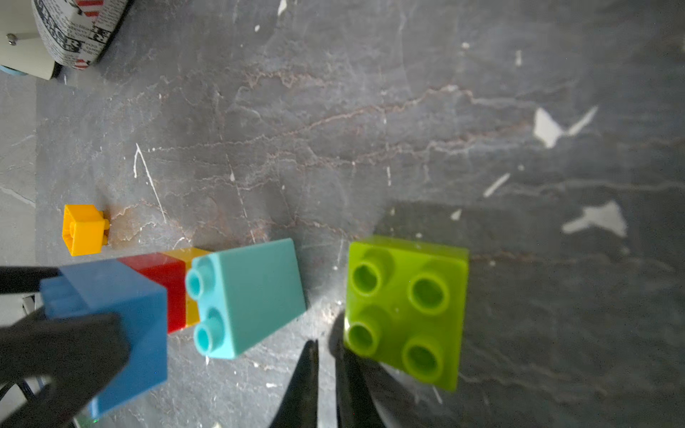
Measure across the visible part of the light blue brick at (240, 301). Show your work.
Actual span ≈ 3.9 cm
Endpoints: (199, 309), (302, 290)
Span in the image = √((302 − 199)² + (309 − 290)²) = 105 px
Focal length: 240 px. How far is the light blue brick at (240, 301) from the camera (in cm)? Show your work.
Distance = focal length × actual span / span in the image = 240 × 3.9 / 105 = 8.9 cm
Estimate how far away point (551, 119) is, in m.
0.062
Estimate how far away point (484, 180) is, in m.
0.070
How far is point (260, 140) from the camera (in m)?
0.116
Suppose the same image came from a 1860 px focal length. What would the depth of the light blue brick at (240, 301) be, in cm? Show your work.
Distance = focal length × actual span / span in the image = 1860 × 3.9 / 105 = 69.1 cm
